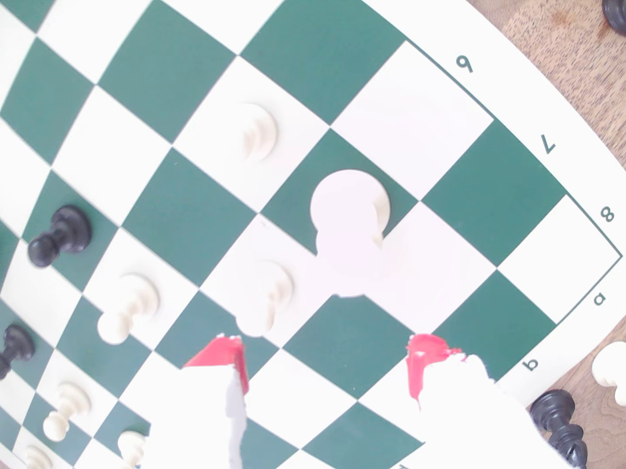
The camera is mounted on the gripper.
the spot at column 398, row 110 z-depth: 0.16 metres.
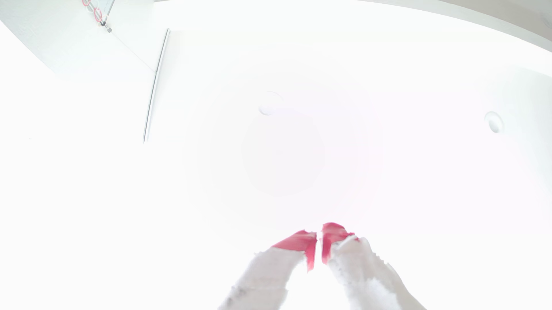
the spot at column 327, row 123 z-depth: 0.19 metres.
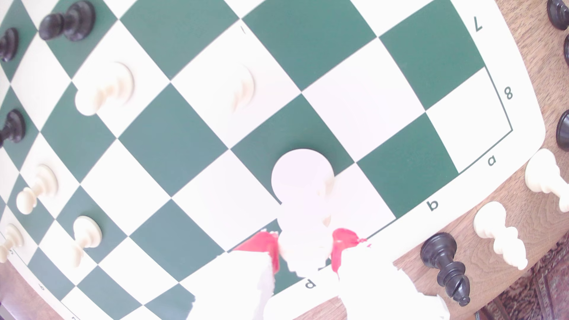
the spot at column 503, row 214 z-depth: 0.16 metres.
